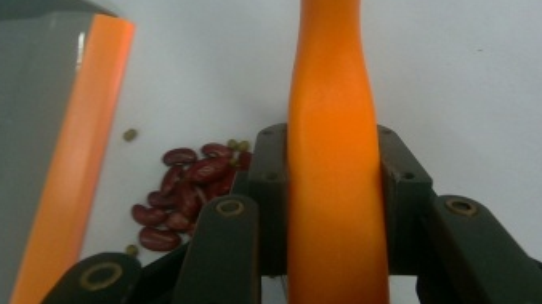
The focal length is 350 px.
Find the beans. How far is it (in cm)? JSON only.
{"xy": [182, 197], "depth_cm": 14.0}
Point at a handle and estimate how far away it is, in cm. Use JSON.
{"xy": [331, 140], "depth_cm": 8.6}
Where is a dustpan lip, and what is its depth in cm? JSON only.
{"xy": [85, 149], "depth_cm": 14.5}
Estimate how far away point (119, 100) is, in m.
0.155
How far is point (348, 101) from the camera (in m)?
0.091
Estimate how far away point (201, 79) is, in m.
0.158
